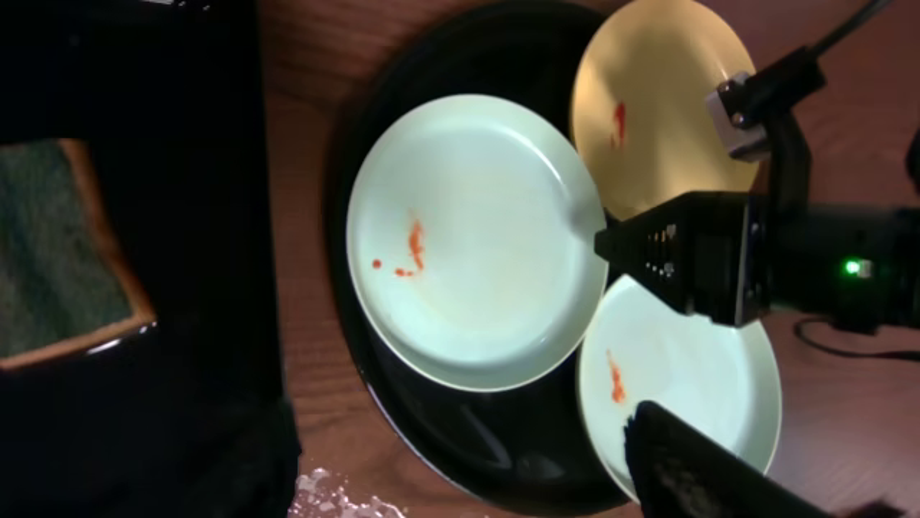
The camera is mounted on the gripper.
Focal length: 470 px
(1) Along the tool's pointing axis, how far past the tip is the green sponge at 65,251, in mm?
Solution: Close to 114 mm.
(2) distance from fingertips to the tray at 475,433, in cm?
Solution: 21.5 cm.
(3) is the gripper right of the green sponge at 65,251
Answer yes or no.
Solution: yes
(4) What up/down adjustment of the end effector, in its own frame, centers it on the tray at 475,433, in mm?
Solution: You'd move 157 mm down.
